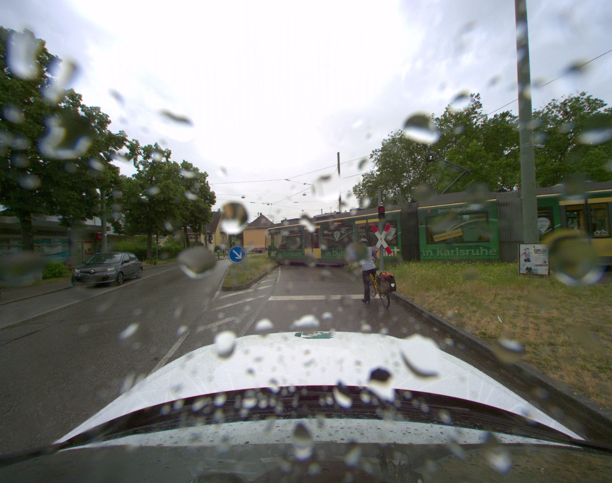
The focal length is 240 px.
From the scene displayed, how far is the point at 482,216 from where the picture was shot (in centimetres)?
956

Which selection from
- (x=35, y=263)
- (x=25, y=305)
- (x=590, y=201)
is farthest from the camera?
(x=35, y=263)

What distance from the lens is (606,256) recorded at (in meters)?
8.24

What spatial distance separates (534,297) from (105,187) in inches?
891

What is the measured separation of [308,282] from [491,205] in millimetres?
8074

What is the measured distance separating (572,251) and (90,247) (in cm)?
3441

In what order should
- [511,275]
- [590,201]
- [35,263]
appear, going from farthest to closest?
[35,263] > [590,201] > [511,275]

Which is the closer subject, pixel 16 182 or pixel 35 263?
pixel 16 182

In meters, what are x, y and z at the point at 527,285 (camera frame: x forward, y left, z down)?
(6.02, -5.80, 1.14)

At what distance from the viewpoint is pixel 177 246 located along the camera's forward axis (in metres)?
36.0

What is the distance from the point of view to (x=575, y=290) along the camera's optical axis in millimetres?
5301

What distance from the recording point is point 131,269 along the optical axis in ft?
40.5

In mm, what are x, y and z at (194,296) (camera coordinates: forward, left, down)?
(8119, 3807, 1850)

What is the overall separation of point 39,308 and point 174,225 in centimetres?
2626

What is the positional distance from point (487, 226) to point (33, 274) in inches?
872

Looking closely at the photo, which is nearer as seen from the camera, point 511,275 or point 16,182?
point 511,275

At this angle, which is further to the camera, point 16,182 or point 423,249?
point 16,182

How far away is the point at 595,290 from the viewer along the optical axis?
5.26m

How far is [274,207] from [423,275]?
5674mm

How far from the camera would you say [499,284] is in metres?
6.28

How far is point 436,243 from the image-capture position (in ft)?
34.3

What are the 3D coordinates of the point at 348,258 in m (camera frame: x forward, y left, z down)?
(12.54, -2.30, 0.88)

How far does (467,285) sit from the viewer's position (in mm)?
6086
